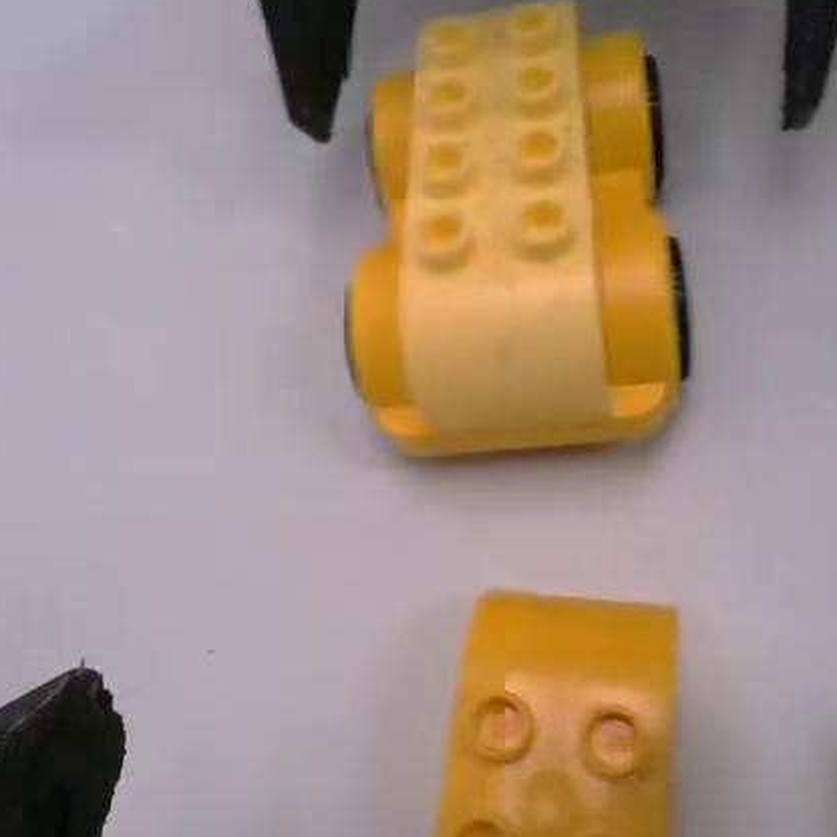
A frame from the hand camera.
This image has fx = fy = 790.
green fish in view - No
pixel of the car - x=504, y=266
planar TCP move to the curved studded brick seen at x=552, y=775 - 0.8 centimeters to the right and 1.5 centimeters down
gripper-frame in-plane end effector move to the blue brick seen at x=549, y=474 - Not in view
